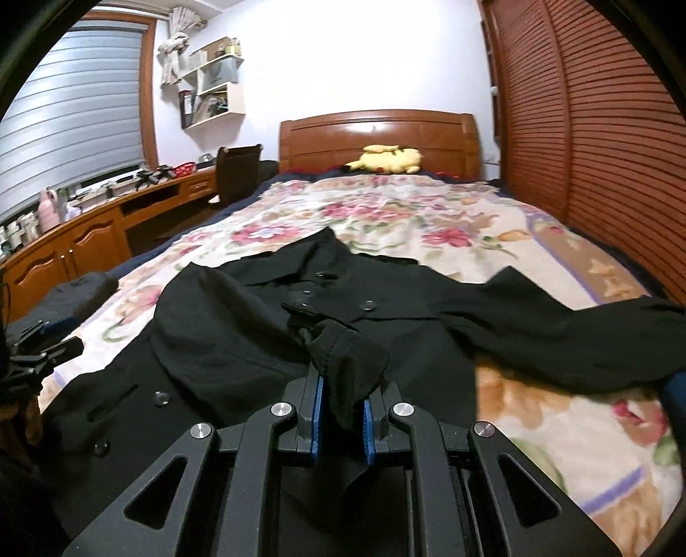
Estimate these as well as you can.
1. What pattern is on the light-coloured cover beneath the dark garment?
A floral pattern
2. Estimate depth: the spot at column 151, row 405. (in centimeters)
20.2 centimeters.
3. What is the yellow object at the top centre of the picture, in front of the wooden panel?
A plush toy
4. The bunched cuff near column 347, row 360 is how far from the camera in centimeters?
10.0 centimeters.
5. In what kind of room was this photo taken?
The photo was taken in a bedroom.
